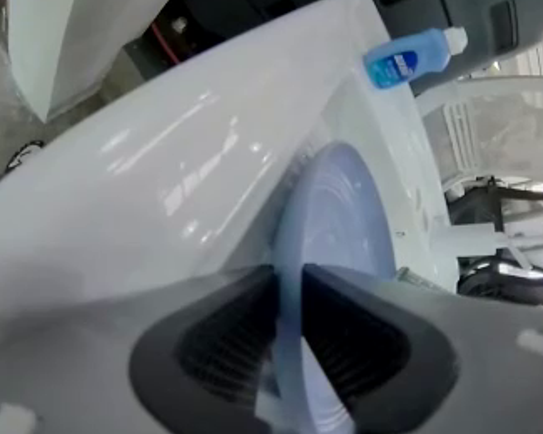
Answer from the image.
the surface at (54,82) observed depth: 35.8 cm
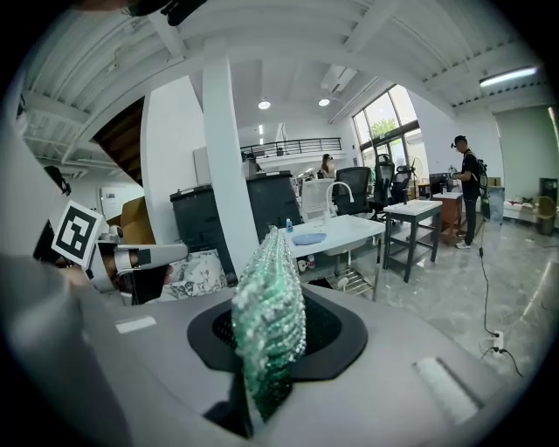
the surface at (349,183) observed depth: 150.8 cm
